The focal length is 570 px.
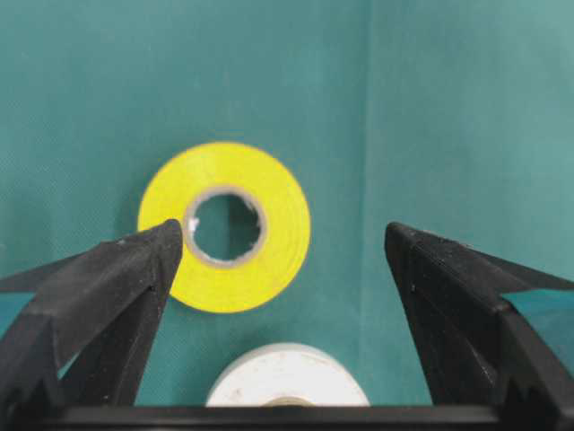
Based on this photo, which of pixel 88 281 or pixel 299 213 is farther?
pixel 299 213

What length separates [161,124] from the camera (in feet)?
0.888

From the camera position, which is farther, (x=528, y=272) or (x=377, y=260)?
(x=377, y=260)

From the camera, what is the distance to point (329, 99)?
0.277 m

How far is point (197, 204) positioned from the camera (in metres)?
0.254

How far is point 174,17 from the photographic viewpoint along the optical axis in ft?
0.903

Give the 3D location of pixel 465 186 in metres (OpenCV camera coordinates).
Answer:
(0.091, -0.012, 0.278)

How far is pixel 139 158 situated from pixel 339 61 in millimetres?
107

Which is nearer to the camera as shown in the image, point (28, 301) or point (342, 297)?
point (28, 301)

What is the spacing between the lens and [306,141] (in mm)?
275

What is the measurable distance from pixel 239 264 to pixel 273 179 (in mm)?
41

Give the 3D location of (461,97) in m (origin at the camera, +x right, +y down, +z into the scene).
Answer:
(0.091, -0.057, 0.282)

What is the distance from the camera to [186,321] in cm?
26.5

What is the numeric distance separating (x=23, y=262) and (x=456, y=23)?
0.782 feet

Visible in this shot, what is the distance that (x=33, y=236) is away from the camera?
263 millimetres

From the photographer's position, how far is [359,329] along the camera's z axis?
0.885 feet

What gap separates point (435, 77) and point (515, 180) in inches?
2.53
